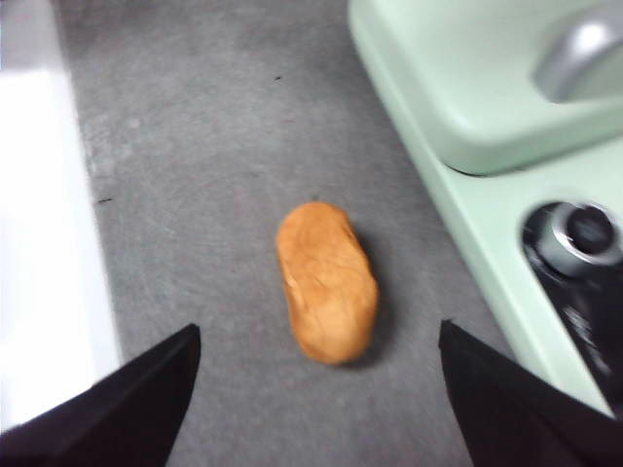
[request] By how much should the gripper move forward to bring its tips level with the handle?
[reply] 11.3 cm.
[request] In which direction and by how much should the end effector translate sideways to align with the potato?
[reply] 0.5 cm to the right.
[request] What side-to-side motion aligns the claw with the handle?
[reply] 12.5 cm to the right.
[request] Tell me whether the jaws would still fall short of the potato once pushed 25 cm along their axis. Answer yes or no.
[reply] No.
